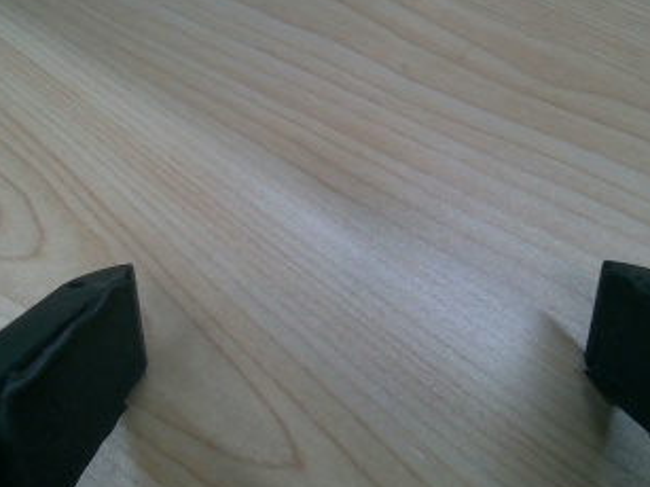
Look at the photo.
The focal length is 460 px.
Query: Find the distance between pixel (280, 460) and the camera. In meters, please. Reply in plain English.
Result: From the viewpoint of this photo, pixel (280, 460) is 0.097 meters away.
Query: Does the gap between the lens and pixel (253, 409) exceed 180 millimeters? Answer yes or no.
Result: No
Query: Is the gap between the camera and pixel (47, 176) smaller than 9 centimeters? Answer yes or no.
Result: No
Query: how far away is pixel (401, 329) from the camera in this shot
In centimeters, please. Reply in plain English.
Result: Pixel (401, 329) appears at a camera distance of 10.7 centimeters.
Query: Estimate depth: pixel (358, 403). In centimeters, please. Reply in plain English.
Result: The estimated depth of pixel (358, 403) from the camera is 10.0 centimeters.
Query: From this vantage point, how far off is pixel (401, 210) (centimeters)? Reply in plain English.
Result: Pixel (401, 210) has a depth from the camera of 11.9 centimeters.
